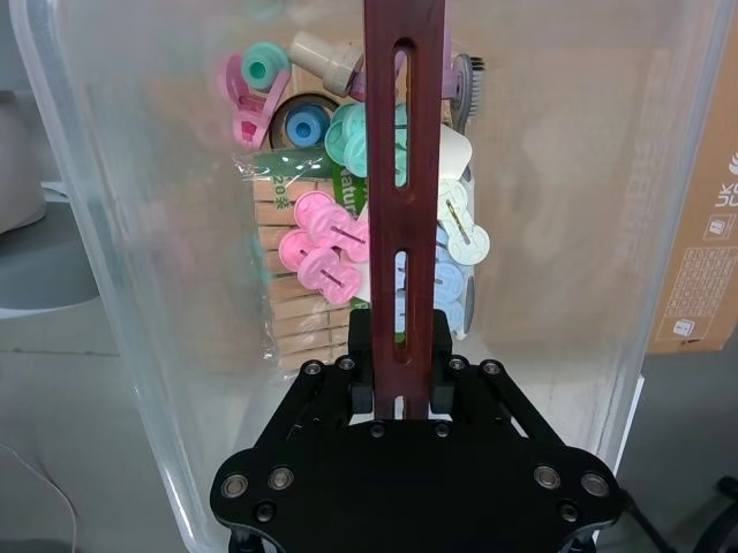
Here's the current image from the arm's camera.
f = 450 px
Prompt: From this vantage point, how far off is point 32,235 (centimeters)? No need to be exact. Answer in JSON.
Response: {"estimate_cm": 41}

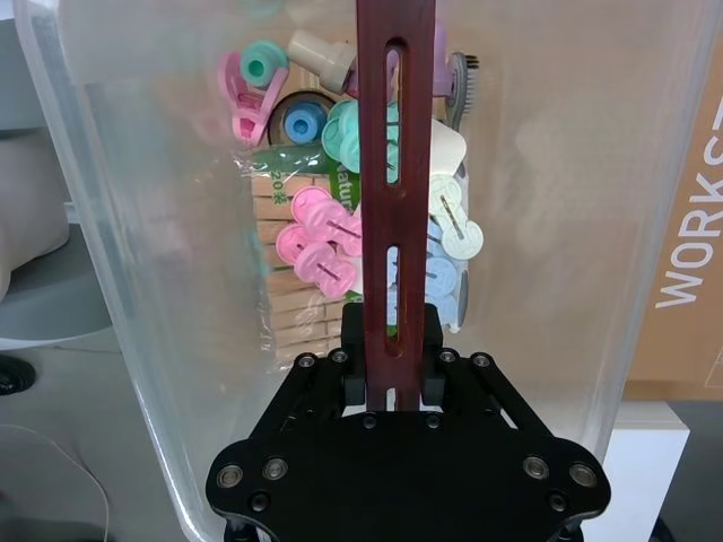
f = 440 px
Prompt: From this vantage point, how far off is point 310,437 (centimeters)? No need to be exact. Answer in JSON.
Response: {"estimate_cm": 12}

